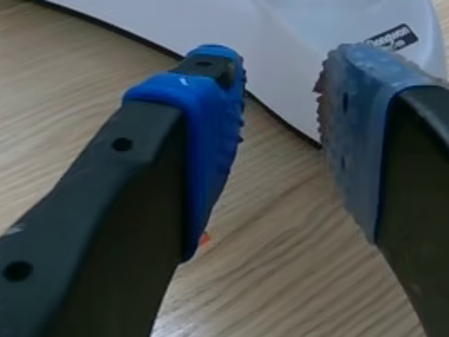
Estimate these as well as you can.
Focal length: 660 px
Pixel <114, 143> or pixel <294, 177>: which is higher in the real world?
Pixel <114, 143>.

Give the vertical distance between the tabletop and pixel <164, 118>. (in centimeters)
About 14 cm.

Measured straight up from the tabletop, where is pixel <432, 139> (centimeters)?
About 14 cm.

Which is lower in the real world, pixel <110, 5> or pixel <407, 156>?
Pixel <110, 5>.

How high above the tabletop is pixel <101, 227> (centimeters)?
About 15 cm.

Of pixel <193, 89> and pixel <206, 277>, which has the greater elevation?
Pixel <193, 89>.

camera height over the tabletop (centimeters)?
About 22 cm.

